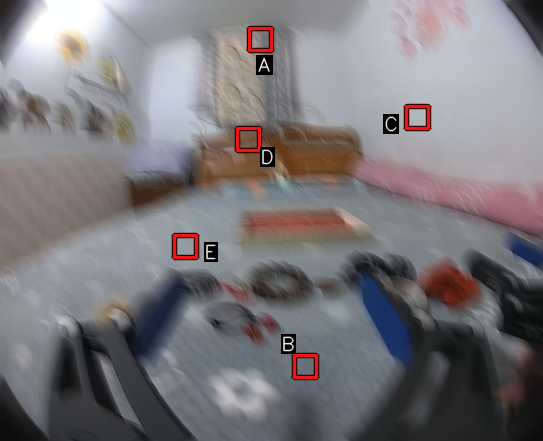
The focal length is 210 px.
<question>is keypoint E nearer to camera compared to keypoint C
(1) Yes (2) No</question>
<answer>(1)</answer>
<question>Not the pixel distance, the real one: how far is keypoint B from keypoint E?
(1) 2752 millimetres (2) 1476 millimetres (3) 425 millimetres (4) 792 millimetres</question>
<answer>(3)</answer>
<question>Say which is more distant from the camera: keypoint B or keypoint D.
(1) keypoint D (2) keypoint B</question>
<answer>(1)</answer>
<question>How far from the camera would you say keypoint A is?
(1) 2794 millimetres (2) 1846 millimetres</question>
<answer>(2)</answer>
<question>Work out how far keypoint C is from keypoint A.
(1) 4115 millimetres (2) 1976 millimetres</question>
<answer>(2)</answer>
